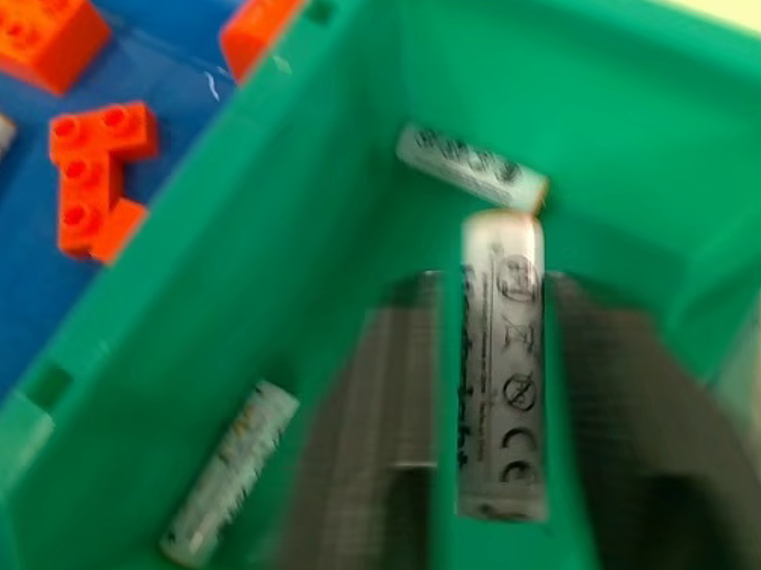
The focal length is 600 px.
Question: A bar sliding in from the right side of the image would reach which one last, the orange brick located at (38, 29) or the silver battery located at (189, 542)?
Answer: the orange brick

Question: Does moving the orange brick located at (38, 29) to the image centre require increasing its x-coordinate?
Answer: yes

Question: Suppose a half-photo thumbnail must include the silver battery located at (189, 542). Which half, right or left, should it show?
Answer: left

